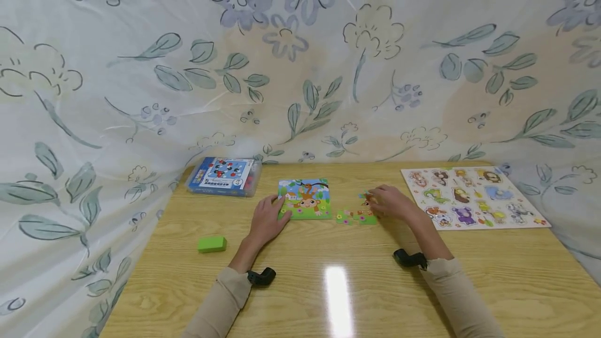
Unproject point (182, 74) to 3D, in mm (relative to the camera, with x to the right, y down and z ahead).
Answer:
(-240, -215, 452)

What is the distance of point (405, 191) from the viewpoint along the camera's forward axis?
24.85 inches

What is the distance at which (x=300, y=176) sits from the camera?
699 mm

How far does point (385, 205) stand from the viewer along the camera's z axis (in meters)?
0.54

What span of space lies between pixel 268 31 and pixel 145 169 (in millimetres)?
423

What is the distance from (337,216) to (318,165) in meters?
0.21

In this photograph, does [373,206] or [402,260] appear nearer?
[402,260]

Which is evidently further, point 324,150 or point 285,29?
point 324,150

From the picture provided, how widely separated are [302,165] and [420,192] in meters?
0.36

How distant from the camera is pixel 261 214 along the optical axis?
0.56 m

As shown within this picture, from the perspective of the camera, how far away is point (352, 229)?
0.56 m

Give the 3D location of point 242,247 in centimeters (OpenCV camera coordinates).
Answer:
(-12.8, 19.7, 50.2)

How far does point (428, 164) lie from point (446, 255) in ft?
1.28

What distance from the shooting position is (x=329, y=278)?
481 millimetres

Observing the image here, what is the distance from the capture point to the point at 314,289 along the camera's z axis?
18.37 inches

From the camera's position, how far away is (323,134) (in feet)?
2.09

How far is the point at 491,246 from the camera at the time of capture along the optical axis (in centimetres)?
52.4

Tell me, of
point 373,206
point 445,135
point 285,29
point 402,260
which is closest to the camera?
point 285,29

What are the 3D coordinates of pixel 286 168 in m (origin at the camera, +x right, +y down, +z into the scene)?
(-0.041, -0.004, 0.735)

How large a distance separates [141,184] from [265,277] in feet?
1.24

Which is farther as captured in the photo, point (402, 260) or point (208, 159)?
point (208, 159)

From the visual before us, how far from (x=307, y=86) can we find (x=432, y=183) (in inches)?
18.91

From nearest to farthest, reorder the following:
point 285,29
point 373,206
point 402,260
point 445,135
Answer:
point 285,29 → point 402,260 → point 373,206 → point 445,135
